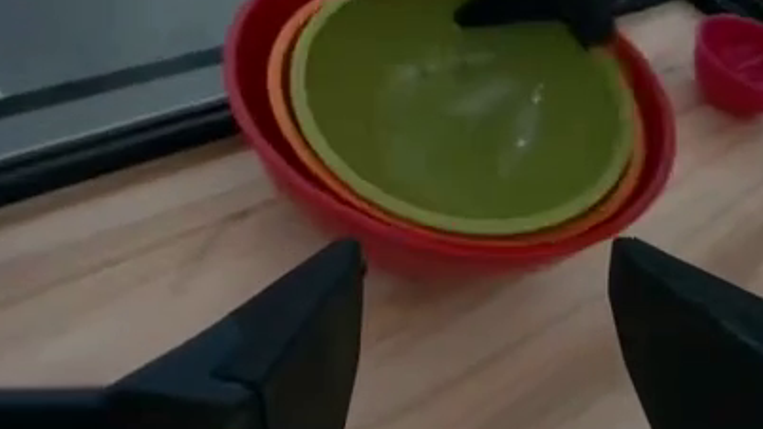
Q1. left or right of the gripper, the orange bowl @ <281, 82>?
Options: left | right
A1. left

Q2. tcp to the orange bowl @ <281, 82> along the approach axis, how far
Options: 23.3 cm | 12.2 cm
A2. 23.3 cm

